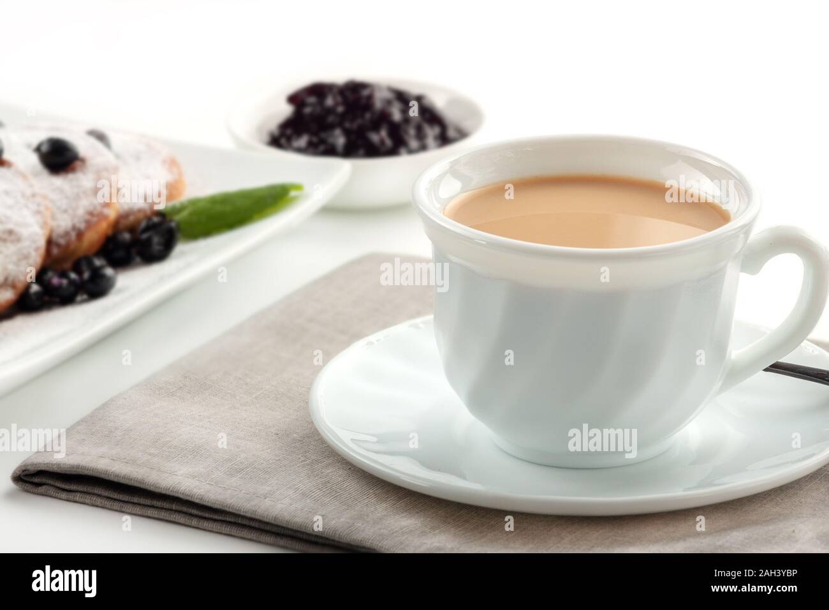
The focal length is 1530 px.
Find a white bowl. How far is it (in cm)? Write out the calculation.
Location: (364, 170)
Opposite edges: (227, 126), (476, 143)
Size in pixels = sqrt((476 - 227)^2 + (143 - 126)^2) = 250 px
Physical size ≈ 10.3 cm
Distance from the camera = focal length * physical size / size in pixels = 1530 * 10.3 / 250 = 63.0 cm
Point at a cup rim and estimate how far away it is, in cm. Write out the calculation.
Location: (574, 251)
Opposite edges: (412, 198), (757, 208)
Size in pixels = sqrt((757 - 412)^2 + (208 - 198)^2) = 345 px
Physical size ≈ 8.8 cm
Distance from the camera = focal length * physical size / size in pixels = 1530 * 8.8 / 345 = 39.0 cm
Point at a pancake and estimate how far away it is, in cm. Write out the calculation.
Location: (71, 192)
Opposite edges: (50, 126), (90, 253)
Size in pixels = sqrt((90 - 50)^2 + (253 - 126)^2) = 133 px
Physical size ≈ 4.8 cm
Distance from the camera = focal length * physical size / size in pixels = 1530 * 4.8 / 133 = 55.2 cm
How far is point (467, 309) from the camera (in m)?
0.402
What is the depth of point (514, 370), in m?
0.398
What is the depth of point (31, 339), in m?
0.494
